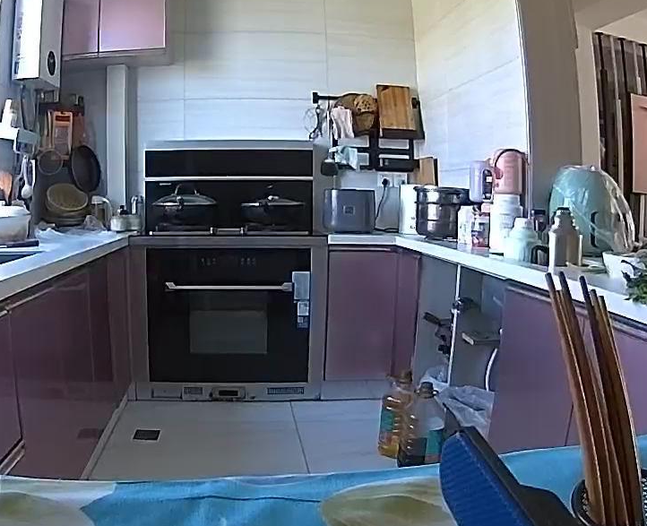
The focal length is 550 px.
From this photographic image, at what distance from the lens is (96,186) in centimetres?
279.6

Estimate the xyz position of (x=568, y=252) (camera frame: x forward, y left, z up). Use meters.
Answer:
(1.495, -0.718, 0.035)

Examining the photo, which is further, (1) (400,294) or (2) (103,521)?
(1) (400,294)

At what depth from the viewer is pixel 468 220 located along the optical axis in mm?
2169

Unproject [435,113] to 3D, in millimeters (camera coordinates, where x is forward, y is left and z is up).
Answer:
(2898, -625, 805)

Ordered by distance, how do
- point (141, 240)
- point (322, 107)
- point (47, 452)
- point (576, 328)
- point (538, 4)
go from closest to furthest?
point (576, 328) < point (47, 452) < point (538, 4) < point (141, 240) < point (322, 107)

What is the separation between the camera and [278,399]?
8.544 feet

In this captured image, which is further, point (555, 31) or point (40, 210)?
point (40, 210)

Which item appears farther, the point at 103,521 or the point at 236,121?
the point at 236,121

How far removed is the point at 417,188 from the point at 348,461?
3.940 ft

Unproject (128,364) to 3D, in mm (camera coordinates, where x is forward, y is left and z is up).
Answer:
(2439, 903, -476)

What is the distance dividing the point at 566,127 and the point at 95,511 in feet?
6.80

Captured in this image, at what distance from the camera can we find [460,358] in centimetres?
193.7

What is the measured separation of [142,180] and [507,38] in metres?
1.94

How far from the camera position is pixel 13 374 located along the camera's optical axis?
1.05 m

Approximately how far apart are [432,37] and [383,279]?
53.53 inches

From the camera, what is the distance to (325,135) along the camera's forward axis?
9.875 feet

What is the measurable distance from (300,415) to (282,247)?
0.77m

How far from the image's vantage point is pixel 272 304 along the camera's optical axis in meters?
2.54

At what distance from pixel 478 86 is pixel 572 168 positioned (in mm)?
704

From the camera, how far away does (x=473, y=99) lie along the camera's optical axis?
241.7cm

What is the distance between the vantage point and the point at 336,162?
301.3 cm

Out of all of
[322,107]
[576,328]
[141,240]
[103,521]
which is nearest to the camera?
[576,328]
